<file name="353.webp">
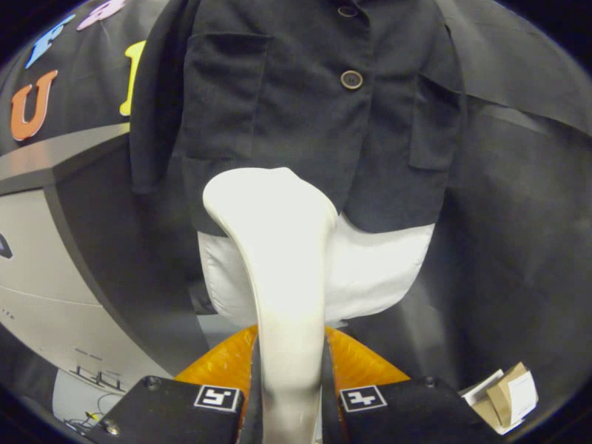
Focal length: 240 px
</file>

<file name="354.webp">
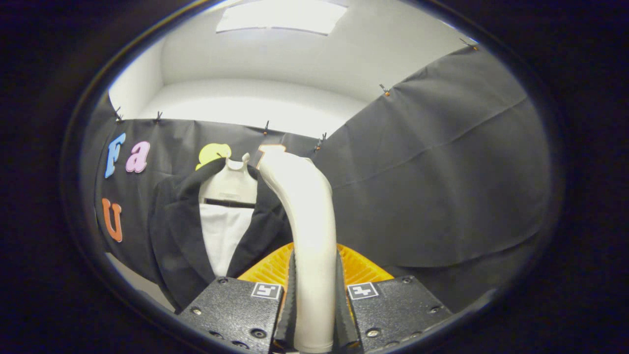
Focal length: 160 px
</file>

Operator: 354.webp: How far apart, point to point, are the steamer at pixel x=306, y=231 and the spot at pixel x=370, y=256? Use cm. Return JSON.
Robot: {"result_cm": 44.4}
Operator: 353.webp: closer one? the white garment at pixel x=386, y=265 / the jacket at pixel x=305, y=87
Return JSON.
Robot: {"result": "jacket"}
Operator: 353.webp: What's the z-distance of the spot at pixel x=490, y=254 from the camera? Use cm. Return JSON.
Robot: {"result_cm": 43.3}
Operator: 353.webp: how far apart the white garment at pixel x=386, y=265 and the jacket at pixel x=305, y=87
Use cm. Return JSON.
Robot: {"result_cm": 26.4}
